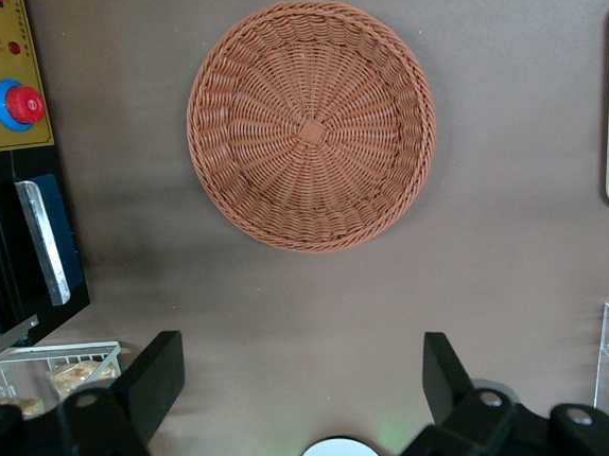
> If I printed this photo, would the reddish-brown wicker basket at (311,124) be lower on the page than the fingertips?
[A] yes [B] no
B
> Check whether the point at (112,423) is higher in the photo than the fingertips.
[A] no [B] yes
A
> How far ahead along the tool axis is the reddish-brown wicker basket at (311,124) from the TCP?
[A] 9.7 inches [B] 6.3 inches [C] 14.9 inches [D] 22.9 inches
C
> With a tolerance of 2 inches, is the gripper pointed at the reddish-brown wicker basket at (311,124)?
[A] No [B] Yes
A
